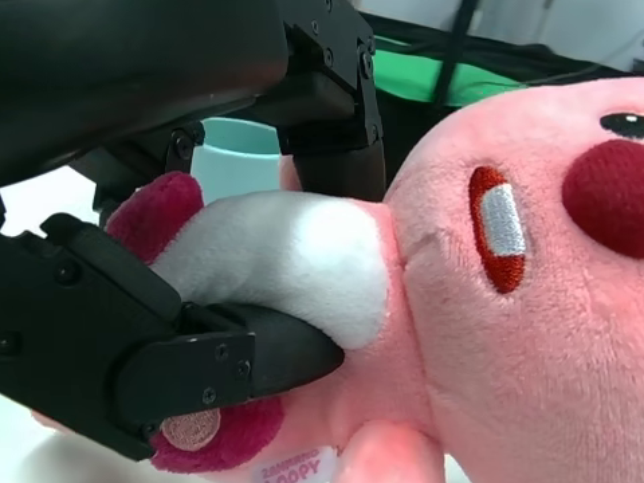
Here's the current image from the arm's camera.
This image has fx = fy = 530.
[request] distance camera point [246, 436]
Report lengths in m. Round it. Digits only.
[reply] 0.12
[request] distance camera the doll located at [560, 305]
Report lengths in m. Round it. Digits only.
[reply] 0.09
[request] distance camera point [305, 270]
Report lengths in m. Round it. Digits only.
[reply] 0.11
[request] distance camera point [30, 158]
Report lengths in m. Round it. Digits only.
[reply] 0.06
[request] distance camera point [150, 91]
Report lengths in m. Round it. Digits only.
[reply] 0.07
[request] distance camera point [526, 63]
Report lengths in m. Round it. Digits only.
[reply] 1.06
